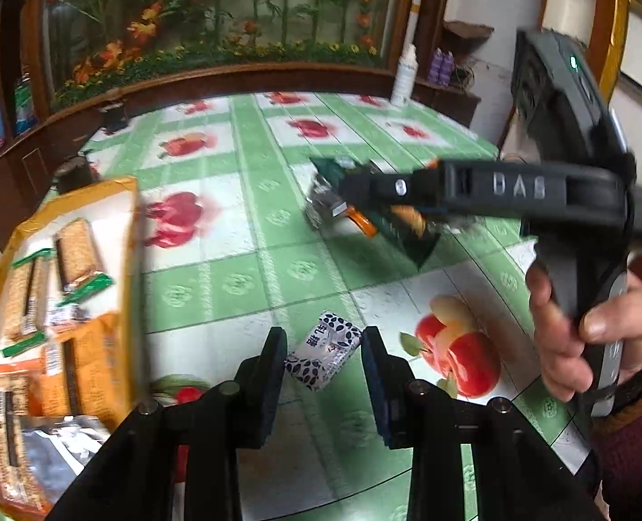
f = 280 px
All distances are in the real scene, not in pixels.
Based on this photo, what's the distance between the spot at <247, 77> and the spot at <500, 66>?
1.444 m
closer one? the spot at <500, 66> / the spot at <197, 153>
the spot at <197, 153>
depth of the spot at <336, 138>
0.411 m
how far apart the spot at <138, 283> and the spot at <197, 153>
0.238 m
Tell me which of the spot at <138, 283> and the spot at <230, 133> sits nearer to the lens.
the spot at <138, 283>
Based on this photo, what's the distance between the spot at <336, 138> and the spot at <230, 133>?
0.170 m
